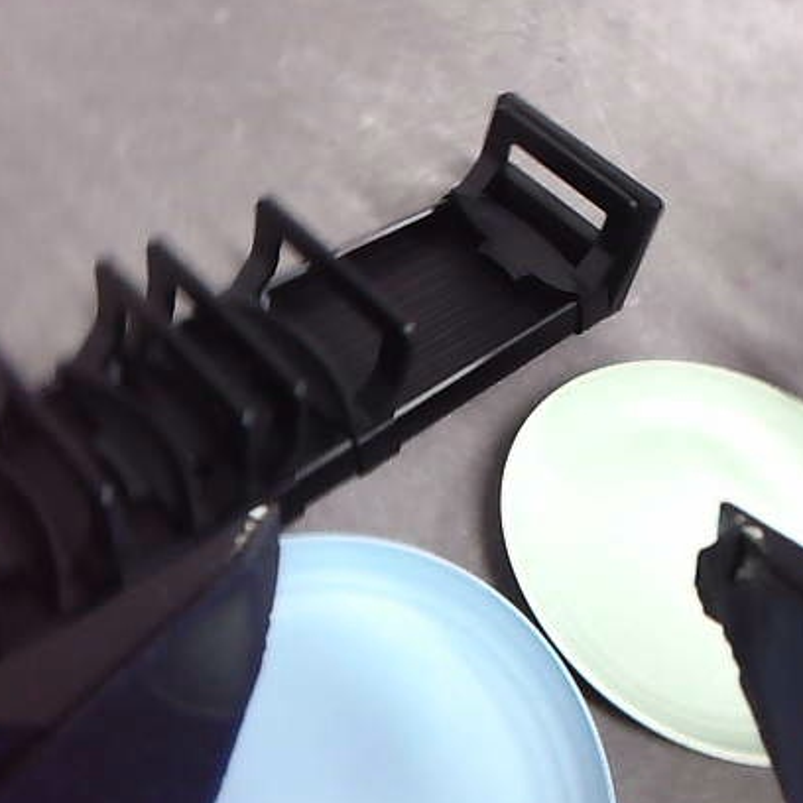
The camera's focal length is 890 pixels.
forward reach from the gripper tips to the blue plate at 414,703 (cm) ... 15.9
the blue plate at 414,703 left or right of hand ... left
